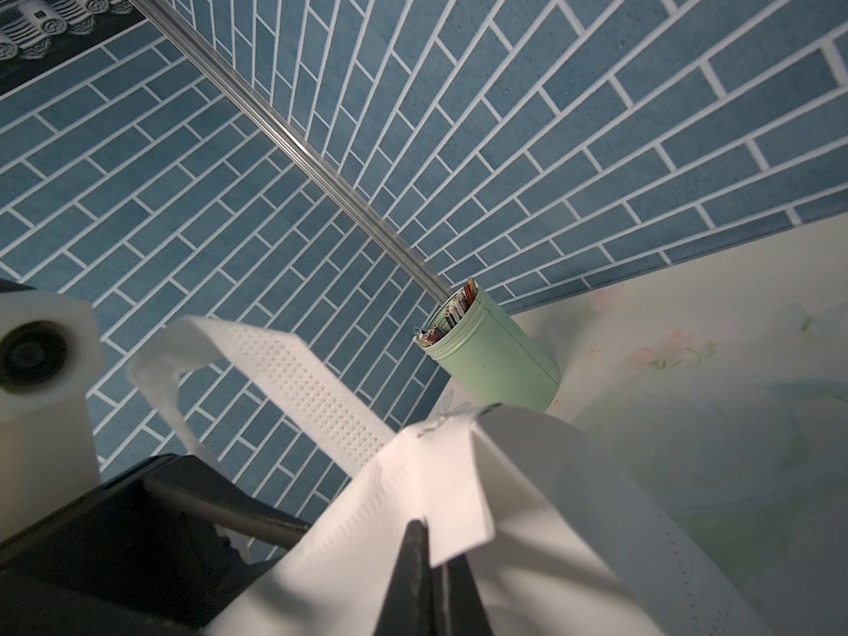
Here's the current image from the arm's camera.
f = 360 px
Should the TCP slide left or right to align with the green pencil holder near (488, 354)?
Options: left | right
right
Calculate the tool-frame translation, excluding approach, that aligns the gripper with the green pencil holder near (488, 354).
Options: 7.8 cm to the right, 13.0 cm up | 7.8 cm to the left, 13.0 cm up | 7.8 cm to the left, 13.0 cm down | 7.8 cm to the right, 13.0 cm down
7.8 cm to the right, 13.0 cm down
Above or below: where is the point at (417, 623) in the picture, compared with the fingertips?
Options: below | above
below
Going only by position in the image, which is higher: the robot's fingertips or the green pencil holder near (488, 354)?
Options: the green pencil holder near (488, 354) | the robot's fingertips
the green pencil holder near (488, 354)
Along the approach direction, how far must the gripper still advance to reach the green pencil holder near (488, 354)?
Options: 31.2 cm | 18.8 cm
31.2 cm
